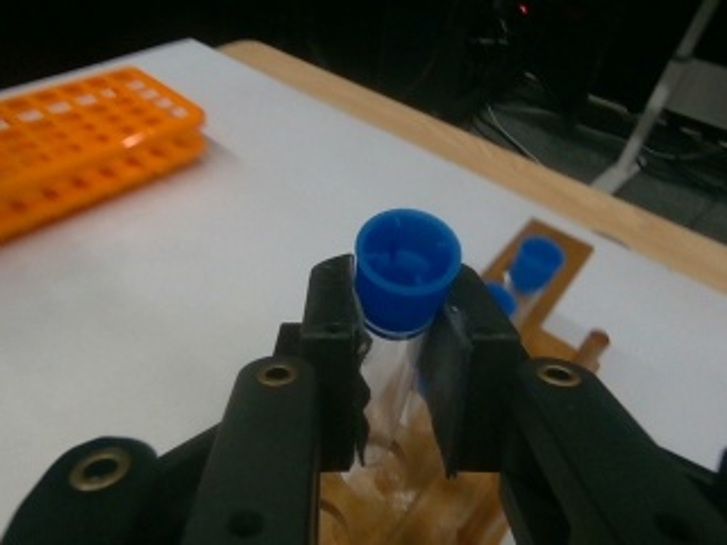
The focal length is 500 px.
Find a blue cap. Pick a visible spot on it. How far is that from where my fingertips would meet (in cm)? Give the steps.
Where the fingertips would meet: pixel (379, 300), depth ≈ 11.2 cm
Blue cap: pixel (405, 246), depth ≈ 8.3 cm
Forward = object depth - fingertip depth = 8.3 - 11.2 = -2.9 cm
Right of the fingertips ≈ 0.2 cm
Down from the fingertips ≈ -1.1 cm
Total distance = √(forward² + right² + down²) = √((-2.9)² + 0.2² + (-1.1)²) = 3.1 cm
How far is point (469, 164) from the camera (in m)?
0.497
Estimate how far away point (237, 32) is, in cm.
149.0
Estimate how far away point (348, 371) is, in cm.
7.5
